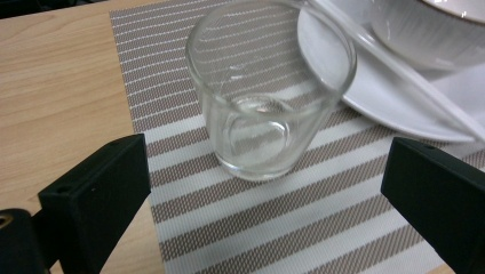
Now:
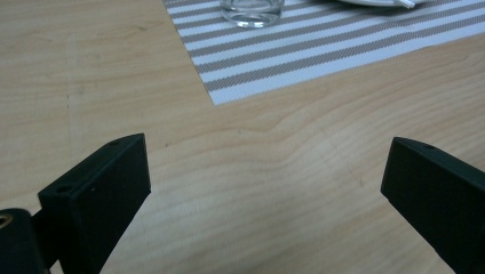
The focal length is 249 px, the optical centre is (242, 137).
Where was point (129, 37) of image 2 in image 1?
hidden
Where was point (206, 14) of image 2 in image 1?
[192, 145]
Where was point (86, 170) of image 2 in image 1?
on the gripper
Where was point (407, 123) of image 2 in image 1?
out of view
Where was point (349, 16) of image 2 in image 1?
hidden
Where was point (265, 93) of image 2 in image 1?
out of view
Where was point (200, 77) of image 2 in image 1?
out of view
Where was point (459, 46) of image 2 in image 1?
out of view
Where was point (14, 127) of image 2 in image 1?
out of view
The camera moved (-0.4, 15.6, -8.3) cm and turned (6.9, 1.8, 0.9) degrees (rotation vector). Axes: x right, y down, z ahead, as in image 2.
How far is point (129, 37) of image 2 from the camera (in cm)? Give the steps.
Same point in image 1: hidden, so can't triangulate
Depth by eye ≈ 23.0 cm
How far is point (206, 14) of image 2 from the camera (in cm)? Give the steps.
Same point in image 1: (192, 145)
Lens distortion: small
Without the rotation = (192, 145) rotated by (-6.9, -1.8, -0.9) degrees = (184, 176)
Parallax in y = 176 − 14 = 162 px
Pixels from centre = 176 − 137 = 39 px
Depth = (focal length × move down − pixels from centre × move ahead) / parallax = (249 × 15.6 − 39 × (-8.3)) / 162 = (3884.4 − (-323.7)) / 162 = 4208.1 / 162 = 26.0 cm
